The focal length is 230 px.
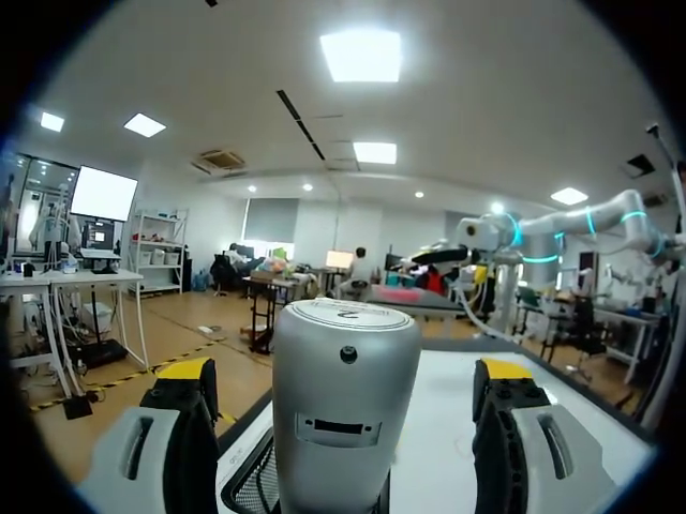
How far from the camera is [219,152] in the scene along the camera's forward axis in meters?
2.990

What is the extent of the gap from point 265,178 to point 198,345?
11.135 ft

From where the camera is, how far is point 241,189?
459.6 centimetres

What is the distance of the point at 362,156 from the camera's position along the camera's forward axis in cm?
316.2

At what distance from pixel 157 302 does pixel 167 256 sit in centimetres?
111.7

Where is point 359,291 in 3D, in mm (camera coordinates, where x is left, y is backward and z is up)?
(-195, -3996, -474)

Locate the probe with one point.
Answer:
(343,397)

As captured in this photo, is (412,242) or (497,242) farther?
(412,242)

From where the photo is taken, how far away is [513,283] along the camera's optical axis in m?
1.803

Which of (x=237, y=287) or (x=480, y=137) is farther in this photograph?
(x=237, y=287)

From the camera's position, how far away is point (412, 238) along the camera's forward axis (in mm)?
4708

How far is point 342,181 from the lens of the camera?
4128 mm

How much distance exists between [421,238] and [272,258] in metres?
3.483

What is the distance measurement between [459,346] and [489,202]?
14.784 ft

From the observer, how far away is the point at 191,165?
3.342 meters

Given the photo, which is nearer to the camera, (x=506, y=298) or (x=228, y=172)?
(x=506, y=298)

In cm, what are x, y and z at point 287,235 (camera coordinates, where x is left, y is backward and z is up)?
(135.7, -491.9, 67.1)

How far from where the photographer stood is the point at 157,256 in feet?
9.858
